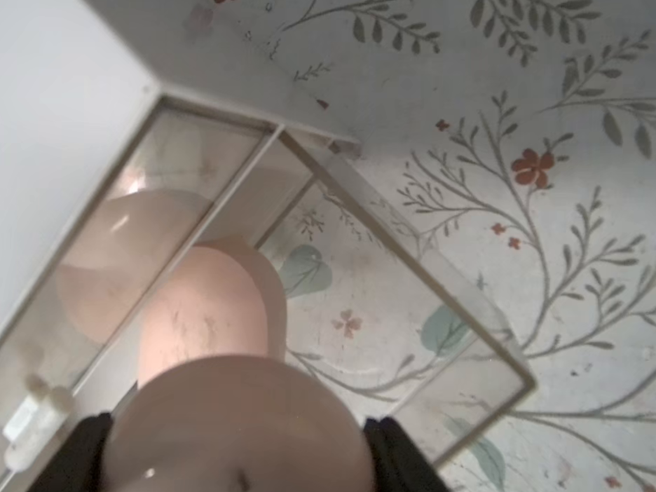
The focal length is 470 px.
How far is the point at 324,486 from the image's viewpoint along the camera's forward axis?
0.266 feet

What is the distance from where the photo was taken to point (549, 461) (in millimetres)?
194

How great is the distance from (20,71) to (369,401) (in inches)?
6.99

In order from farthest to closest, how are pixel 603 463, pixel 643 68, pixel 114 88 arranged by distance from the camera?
pixel 603 463, pixel 643 68, pixel 114 88

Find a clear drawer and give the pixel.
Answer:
[523,381]

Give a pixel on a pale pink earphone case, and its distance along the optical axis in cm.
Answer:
(235, 483), 7.7 cm

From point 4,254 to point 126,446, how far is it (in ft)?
0.117

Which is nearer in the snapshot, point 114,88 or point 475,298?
point 114,88

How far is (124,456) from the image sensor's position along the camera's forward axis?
0.077m

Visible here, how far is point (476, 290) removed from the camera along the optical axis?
19.1 centimetres

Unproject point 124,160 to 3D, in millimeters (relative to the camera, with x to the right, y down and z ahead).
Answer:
(-26, -10, 56)

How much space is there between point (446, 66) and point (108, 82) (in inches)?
6.00

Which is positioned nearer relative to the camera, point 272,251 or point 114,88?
point 114,88

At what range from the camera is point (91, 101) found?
0.055 meters

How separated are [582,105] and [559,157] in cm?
1.8

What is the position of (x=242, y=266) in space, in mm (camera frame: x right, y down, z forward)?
(-24, 5, 129)

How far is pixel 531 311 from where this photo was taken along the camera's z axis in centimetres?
18.8

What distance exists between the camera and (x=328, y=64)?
0.191m

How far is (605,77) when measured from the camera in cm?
17.2
